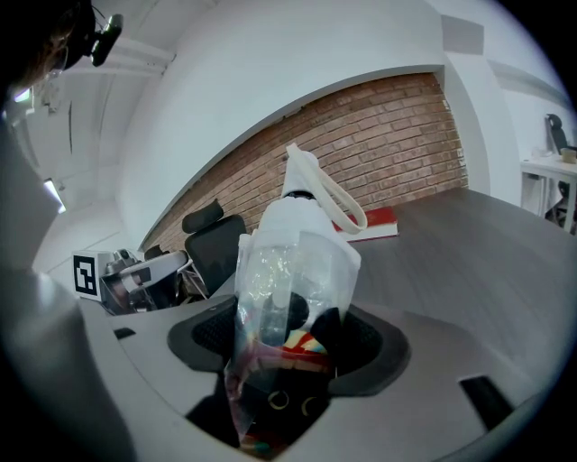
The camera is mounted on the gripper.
Which is closer to where the photo was taken from, the spot at 395,251 or the spot at 218,180?
spot at 395,251
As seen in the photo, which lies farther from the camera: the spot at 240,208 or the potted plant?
Not in the image.
At which pixel can you see a red book, and how far away, in centimetres?
378,223, 40.9 cm
What is the depth value of the spot at 185,286? I need it in centimetres.
140.3
